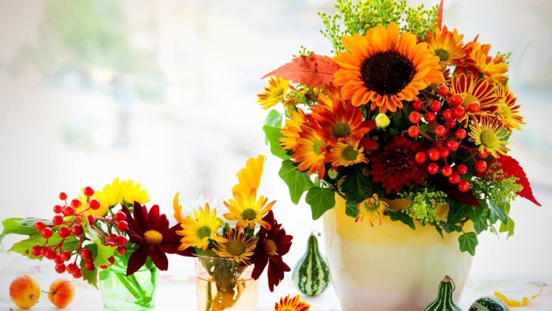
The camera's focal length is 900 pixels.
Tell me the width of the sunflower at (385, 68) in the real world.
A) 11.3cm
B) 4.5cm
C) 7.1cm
A
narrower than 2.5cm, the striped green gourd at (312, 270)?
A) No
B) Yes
A
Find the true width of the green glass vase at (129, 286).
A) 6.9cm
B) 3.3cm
A
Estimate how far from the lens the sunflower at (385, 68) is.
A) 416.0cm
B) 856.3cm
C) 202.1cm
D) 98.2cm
D
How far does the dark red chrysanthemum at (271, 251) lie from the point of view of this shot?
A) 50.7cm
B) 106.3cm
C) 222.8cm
B
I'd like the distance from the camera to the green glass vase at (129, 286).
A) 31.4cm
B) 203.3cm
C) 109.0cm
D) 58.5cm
C
